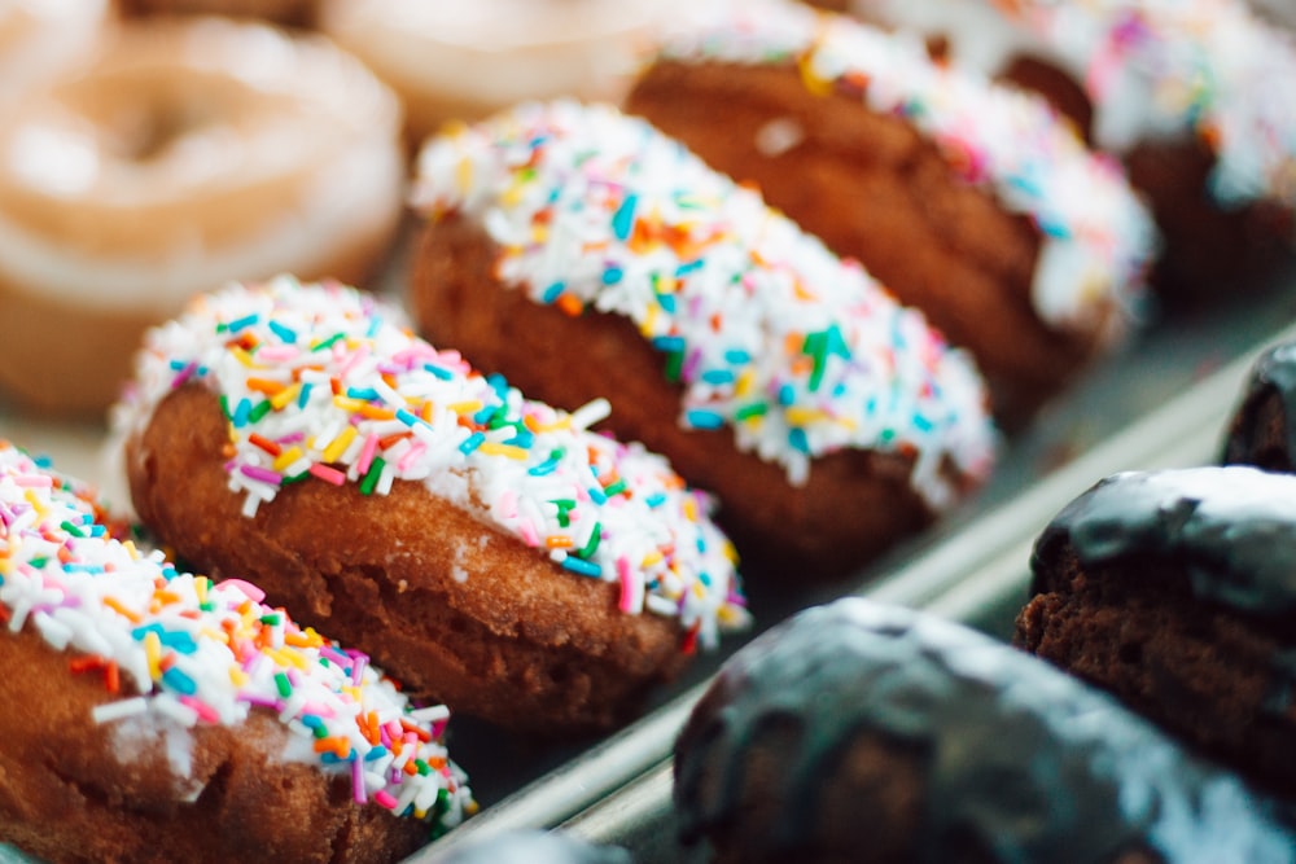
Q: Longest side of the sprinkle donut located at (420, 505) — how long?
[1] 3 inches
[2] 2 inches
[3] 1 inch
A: 1
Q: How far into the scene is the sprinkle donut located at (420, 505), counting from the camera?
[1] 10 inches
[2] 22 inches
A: 1
